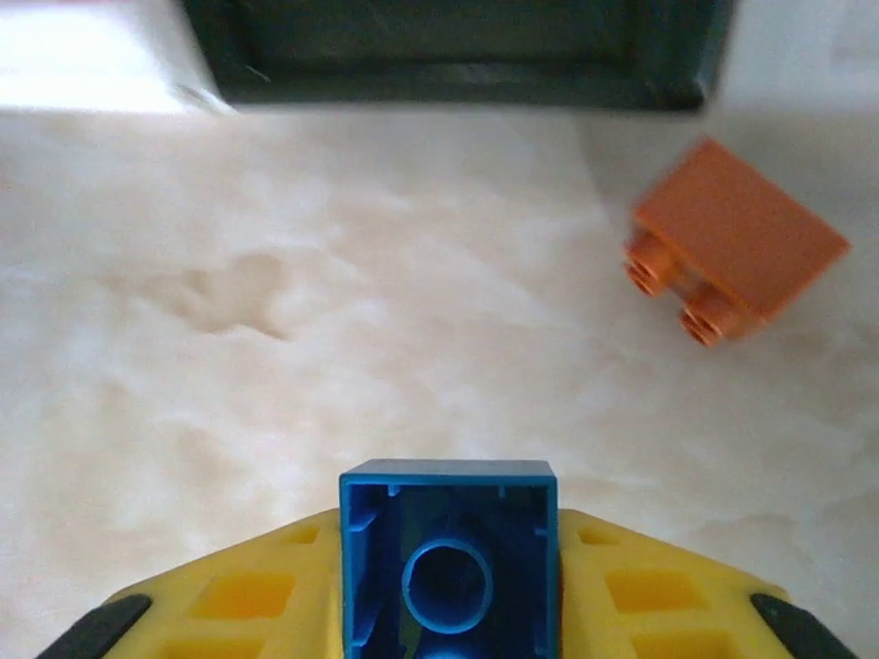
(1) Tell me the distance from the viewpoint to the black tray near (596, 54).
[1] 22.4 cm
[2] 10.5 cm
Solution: 2
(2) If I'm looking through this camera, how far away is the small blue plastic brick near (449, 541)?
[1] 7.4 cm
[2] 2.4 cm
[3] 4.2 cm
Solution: 1
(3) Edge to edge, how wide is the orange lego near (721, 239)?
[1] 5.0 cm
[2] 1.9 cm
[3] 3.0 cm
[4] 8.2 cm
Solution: 3
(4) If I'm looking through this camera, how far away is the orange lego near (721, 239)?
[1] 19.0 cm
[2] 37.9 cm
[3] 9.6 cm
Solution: 3
